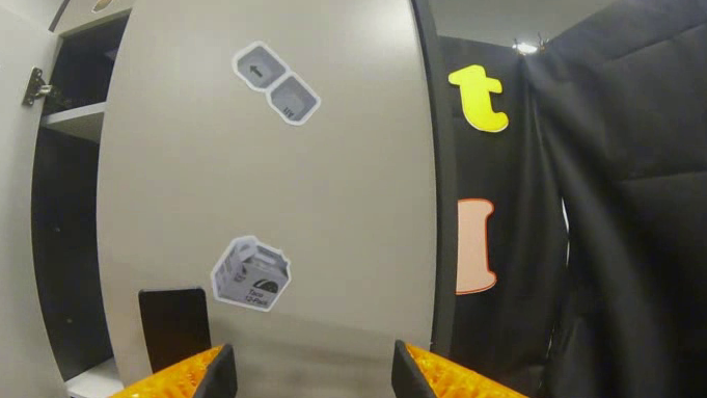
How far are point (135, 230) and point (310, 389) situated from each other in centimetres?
21.3

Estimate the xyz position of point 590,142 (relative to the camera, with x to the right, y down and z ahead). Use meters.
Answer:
(0.689, -0.188, 0.772)

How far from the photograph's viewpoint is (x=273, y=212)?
0.248 meters

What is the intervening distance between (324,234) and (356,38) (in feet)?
0.664

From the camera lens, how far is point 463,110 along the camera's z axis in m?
1.001

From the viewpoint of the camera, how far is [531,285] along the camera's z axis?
913mm

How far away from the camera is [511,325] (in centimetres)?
91.1

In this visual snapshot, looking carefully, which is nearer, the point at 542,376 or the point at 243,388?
the point at 243,388

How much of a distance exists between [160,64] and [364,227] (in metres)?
0.239

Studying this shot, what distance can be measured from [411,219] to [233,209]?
0.144 meters

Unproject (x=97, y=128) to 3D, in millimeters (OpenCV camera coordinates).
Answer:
(-372, -125, 374)

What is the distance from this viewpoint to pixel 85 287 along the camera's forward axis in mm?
397

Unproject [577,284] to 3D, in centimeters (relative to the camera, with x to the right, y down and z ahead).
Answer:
(69.6, 27.9, 82.0)

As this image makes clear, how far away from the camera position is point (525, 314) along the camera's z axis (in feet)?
2.948

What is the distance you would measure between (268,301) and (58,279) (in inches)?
14.88

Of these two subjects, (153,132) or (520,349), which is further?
(520,349)

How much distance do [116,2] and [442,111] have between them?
0.454 m

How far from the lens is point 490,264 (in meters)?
0.947

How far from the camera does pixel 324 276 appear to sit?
0.254 metres

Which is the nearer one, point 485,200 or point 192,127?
point 192,127

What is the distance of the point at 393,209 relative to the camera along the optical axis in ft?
0.887
